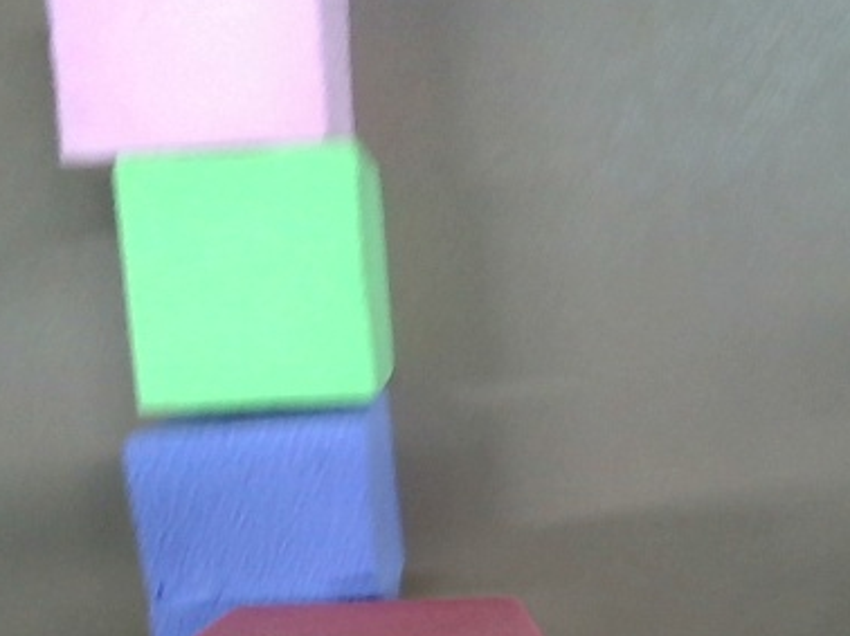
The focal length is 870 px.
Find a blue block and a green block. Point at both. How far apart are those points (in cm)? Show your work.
Blue block: pixel (268, 509), depth ≈ 20.4 cm
Green block: pixel (252, 250), depth ≈ 19.5 cm
Gap across the image ≈ 5.9 cm
Depth gap = 20.4 - 19.5 = 0.9 cm
Straight-line distance = √(gap across the image² + depth gap²) = √(5.9² + 0.9²) = 6.0 cm
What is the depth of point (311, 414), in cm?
20.4
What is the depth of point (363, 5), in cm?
24.7
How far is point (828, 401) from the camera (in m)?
0.260
